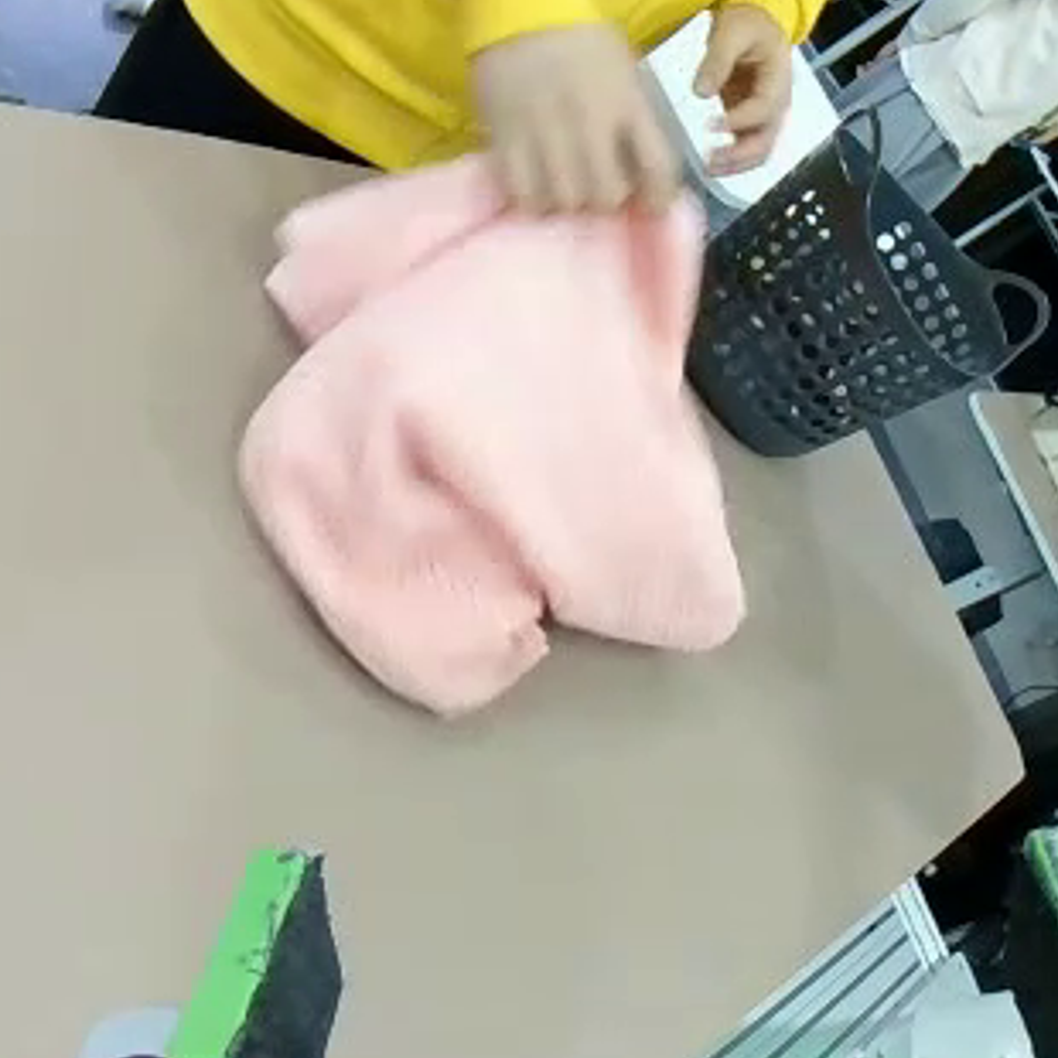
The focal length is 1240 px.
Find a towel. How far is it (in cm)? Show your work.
Position in the image: (506, 424)
Opposite edges: (449, 164), (509, 686)
Apparent size = sqrt((509 - 449)^2 + (686 - 164)^2) = 525 px
Physical size ≈ 28.9 cm
Depth = focal length * physical size / apparent size = 1240 * 28.9 / 525 = 68.3 cm
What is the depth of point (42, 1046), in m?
0.381
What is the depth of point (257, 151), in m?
0.702
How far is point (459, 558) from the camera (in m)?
0.629
